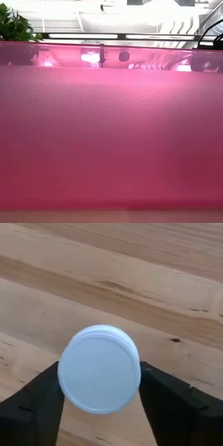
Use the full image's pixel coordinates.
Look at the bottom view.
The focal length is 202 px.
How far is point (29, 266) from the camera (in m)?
0.160
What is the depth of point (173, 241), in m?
0.139
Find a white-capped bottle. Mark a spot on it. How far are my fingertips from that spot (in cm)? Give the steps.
Where the fingertips would meet: at (104, 368), depth ≈ 10.9 cm
White-capped bottle: at (99, 368), depth ≈ 8.1 cm
Forward = object depth - fingertip depth = 8.1 - 10.9 = -2.8 cm
Right of the fingertips ≈ -0.5 cm
Down from the fingertips ≈ -0.5 cm
Straight-line distance = √(forward² + right² + down²) = √((-2.8)² + (-0.5)² + (-0.5)²) = 2.9 cm
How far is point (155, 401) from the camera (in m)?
0.084
